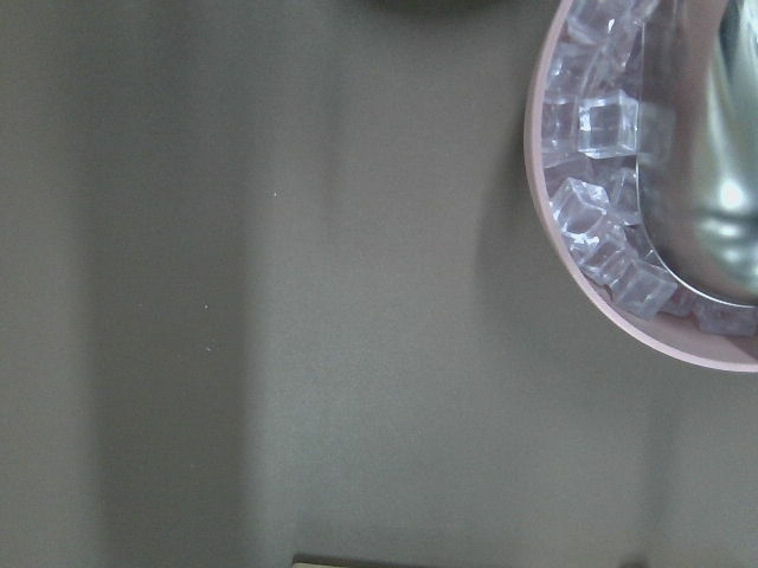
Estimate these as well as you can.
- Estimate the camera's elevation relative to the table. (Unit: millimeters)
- The camera is at 304mm.
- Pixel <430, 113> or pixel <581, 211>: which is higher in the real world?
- Pixel <581, 211> is higher.
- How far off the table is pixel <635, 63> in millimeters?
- Its height is 58mm.
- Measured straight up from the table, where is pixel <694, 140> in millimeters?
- It's 82mm up.
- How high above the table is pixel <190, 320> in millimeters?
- It's 0mm up.
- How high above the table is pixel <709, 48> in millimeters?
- Its height is 76mm.
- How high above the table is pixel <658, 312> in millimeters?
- Its height is 65mm.
